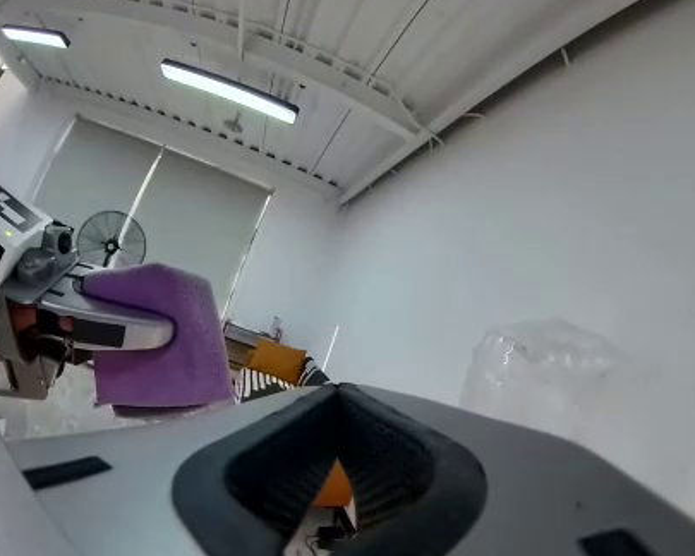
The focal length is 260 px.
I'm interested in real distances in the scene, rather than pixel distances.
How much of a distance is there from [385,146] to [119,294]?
2551 mm

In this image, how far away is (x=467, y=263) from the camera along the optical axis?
1.203 metres

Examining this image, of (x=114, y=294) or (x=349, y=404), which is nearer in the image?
(x=349, y=404)

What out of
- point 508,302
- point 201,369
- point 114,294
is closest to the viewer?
point 114,294

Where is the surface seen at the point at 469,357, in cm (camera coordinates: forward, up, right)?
(101.2, -33.8, 50.6)

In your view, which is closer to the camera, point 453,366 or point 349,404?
point 349,404

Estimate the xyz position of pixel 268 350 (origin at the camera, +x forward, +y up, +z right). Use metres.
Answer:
(2.567, -0.754, -0.804)

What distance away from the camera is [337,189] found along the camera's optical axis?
11.523ft

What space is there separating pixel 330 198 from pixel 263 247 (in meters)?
1.152

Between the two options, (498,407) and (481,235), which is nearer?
(498,407)

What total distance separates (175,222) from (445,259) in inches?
129.52

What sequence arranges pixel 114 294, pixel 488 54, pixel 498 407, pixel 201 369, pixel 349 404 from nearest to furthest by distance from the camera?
pixel 349 404 < pixel 114 294 < pixel 201 369 < pixel 498 407 < pixel 488 54

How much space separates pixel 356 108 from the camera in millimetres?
1698

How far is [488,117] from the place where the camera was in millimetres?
1336

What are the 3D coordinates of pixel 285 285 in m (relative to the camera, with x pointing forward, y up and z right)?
(3.256, -0.104, -0.787)

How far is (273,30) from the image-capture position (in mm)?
1287

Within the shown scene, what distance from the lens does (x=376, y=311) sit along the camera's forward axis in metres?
1.870

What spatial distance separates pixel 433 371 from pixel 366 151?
86.50 inches

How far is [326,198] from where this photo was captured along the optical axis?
350.3 cm

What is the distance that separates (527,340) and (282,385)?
2.307m

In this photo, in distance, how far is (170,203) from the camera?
2962 mm

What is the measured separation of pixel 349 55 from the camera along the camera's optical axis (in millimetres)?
1410

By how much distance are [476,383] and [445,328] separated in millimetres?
808
